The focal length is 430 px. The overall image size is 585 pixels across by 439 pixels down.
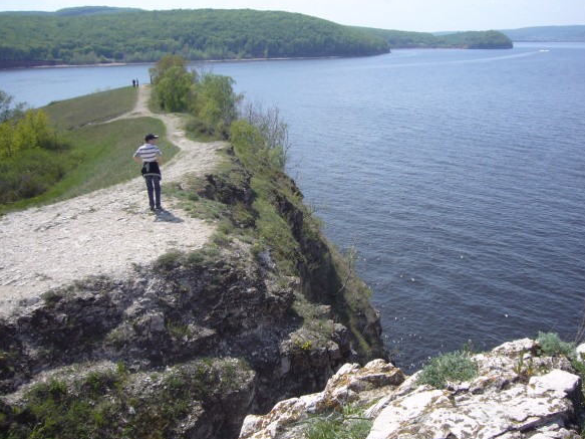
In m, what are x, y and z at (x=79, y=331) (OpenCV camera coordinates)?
(-6.14, 3.22, 12.70)

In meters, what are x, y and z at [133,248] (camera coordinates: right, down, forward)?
(-5.68, 1.04, 15.67)

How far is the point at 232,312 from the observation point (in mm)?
15095

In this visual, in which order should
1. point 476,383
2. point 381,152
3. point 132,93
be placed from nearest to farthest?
point 476,383, point 381,152, point 132,93

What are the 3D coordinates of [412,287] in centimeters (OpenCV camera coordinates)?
(907, 512, 3199)

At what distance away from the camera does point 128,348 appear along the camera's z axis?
42.4 feet

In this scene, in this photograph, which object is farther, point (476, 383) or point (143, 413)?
point (143, 413)

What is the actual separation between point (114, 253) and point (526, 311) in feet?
85.4

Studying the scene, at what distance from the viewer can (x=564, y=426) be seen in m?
6.83

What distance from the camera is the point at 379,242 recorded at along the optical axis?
3728 centimetres

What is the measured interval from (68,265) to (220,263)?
16.1ft

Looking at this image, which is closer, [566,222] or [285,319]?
[285,319]

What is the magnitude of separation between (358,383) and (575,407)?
4339 millimetres

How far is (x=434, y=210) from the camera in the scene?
41.1 m

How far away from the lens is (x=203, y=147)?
106ft

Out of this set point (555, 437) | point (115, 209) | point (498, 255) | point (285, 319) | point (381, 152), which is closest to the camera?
point (555, 437)

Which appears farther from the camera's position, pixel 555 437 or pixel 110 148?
pixel 110 148

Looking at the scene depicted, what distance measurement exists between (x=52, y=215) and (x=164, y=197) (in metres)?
4.71

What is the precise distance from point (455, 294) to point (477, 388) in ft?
79.4

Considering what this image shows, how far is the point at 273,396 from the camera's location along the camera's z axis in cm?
1460

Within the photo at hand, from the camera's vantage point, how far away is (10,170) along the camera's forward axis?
28.7 m

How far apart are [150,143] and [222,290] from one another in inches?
246

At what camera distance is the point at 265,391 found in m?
14.5
